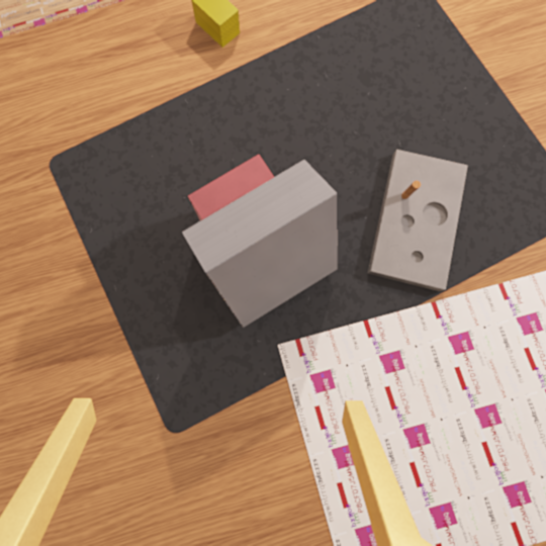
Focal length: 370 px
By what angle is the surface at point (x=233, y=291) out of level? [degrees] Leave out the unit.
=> 70
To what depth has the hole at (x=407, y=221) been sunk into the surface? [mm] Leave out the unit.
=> 3
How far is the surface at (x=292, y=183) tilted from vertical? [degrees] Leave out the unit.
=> 70
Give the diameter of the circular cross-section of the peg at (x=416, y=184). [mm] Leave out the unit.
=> 7
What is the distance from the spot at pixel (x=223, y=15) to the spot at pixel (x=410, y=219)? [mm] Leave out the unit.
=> 273
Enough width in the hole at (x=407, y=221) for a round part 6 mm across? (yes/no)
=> Yes.
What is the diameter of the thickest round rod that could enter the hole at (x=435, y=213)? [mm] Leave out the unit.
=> 23
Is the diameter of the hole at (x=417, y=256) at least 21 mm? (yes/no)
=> No.
